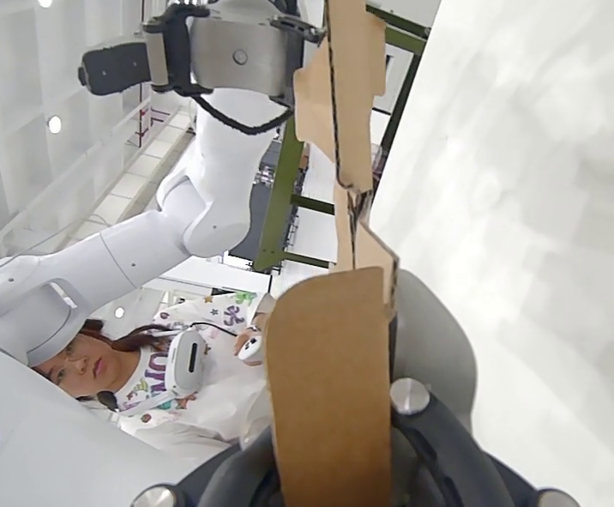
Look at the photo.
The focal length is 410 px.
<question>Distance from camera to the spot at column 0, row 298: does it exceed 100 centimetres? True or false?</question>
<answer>False</answer>
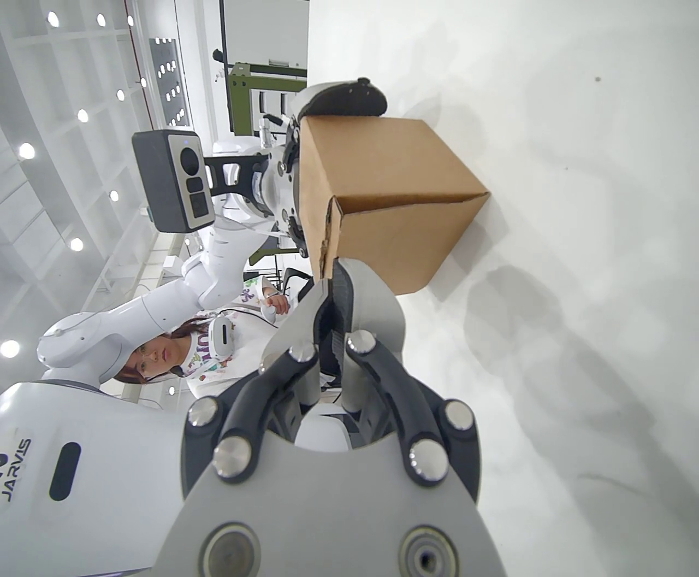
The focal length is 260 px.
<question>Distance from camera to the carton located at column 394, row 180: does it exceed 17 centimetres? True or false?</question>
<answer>False</answer>
